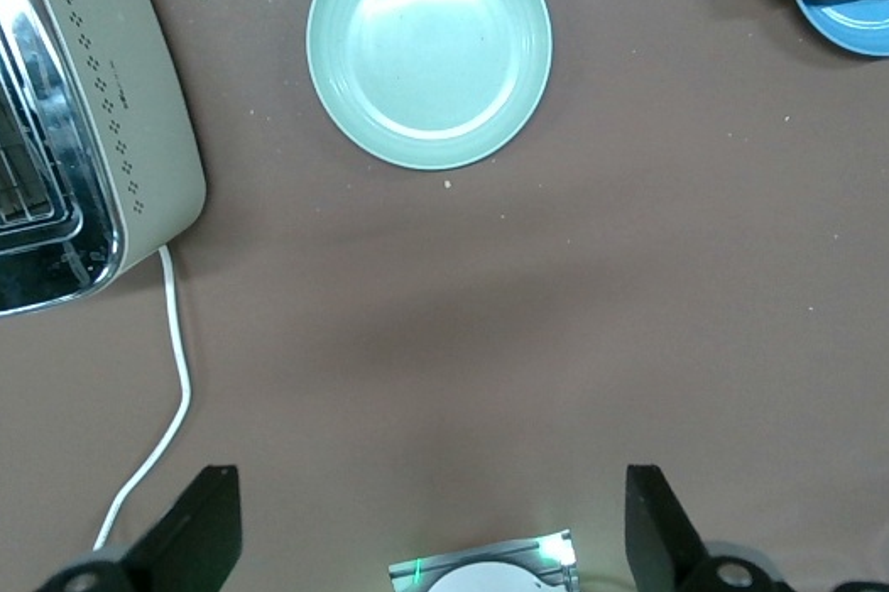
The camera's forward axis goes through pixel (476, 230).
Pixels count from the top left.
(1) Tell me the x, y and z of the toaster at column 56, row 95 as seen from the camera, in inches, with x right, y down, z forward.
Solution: (-9.5, -3.0, 14.6)
